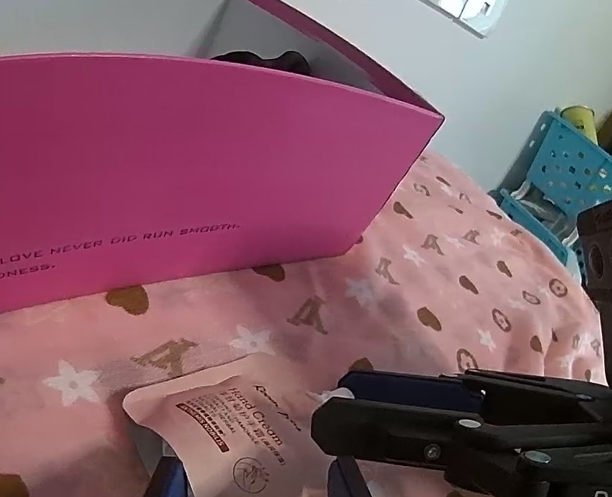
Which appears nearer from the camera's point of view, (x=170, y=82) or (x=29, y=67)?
(x=29, y=67)

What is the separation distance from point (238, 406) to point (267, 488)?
30 mm

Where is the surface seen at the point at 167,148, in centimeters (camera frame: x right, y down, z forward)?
(-4.5, -3.5, 14.0)

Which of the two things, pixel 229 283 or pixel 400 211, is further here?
pixel 400 211

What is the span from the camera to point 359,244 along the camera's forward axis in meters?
0.283

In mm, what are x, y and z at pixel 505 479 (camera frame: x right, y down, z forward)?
(51, 52, 88)

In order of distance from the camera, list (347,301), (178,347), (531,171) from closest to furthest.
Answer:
(178,347)
(347,301)
(531,171)

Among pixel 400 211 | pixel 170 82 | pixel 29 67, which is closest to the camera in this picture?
pixel 29 67

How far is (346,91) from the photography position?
0.165 meters

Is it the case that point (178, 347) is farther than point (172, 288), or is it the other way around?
point (172, 288)

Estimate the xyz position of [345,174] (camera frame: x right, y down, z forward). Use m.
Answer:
(0.019, -0.035, 0.206)

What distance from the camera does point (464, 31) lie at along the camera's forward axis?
0.541 meters

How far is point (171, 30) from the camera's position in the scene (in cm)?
33.1

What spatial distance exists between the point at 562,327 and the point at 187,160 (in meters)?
0.338

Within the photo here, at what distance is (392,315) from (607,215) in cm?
13.4

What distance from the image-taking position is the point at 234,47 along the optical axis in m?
0.340

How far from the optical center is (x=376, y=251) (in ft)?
0.935

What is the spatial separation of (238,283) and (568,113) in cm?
89.1

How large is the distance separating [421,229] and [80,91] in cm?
27.8

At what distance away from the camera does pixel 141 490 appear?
0.117 m

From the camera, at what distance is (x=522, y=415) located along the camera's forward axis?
0.527 ft

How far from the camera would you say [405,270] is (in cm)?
28.4
